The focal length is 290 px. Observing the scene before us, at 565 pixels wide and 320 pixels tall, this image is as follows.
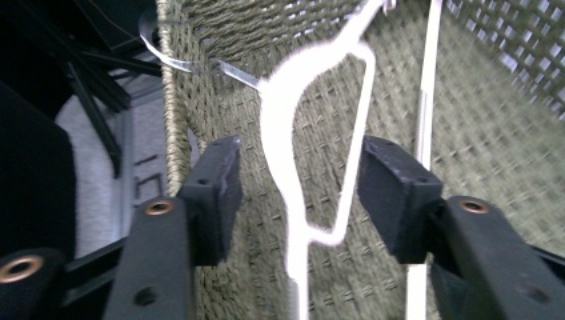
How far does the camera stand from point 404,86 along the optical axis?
25.8 cm

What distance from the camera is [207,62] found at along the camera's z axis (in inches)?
11.42

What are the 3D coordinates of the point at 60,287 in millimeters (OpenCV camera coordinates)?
(-47, 27, 60)

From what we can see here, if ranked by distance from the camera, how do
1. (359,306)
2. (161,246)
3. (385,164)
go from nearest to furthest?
(161,246) → (385,164) → (359,306)

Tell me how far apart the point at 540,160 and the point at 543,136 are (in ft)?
0.069

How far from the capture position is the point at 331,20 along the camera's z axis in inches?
12.16

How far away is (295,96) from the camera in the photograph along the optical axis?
27.7 centimetres

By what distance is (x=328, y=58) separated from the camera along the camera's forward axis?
29.2 centimetres

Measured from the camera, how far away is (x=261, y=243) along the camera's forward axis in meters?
0.216

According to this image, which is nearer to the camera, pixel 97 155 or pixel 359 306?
pixel 359 306

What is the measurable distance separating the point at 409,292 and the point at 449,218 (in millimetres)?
136

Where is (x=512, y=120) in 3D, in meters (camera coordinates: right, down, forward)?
(0.179, -0.030, 0.222)

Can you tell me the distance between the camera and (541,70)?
21.8 cm

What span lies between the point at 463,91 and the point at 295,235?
18.6 cm

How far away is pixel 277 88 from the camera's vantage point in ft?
0.940

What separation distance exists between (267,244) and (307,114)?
12.1 cm

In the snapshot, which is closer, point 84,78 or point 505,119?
point 505,119

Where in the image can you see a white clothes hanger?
(287, 134)
